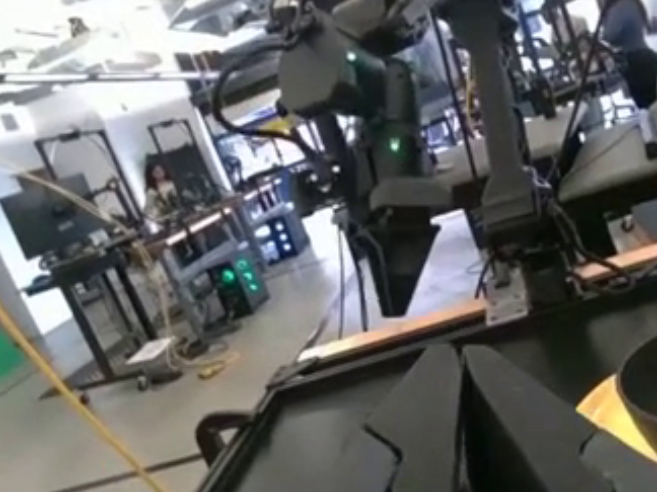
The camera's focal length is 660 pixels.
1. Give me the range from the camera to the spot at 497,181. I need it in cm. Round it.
72 cm.
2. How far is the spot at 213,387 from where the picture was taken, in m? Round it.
3.87 m.
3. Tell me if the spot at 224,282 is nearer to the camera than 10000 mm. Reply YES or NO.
YES.
